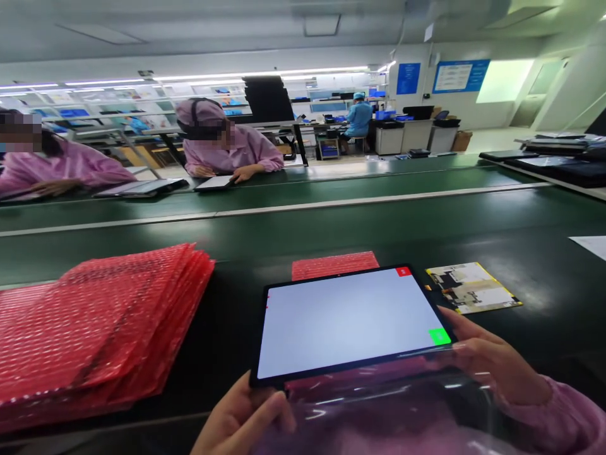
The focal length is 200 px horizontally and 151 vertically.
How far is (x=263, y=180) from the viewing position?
4.049 feet

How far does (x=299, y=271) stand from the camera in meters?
0.471

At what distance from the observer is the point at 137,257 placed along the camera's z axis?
18.74 inches

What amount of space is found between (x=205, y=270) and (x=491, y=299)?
58.7cm

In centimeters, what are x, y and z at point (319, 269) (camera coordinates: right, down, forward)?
(4.0, 12.8, 46.4)

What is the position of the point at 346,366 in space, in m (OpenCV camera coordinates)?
(0.049, 0.204, 0.218)

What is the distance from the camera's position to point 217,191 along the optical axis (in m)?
1.131

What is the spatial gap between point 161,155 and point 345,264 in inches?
212.32

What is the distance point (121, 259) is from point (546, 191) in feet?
4.758

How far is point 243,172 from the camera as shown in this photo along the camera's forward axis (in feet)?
3.798

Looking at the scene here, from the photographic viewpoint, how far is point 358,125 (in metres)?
3.332

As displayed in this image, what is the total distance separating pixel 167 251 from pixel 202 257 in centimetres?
6.1

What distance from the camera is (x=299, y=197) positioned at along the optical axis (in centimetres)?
164.2

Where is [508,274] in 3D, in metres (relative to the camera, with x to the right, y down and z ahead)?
(1.163, 0.358, 0.922)

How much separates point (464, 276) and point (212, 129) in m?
1.339

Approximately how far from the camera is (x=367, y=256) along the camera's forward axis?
1.533 feet

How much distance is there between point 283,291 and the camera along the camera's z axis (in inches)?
12.84
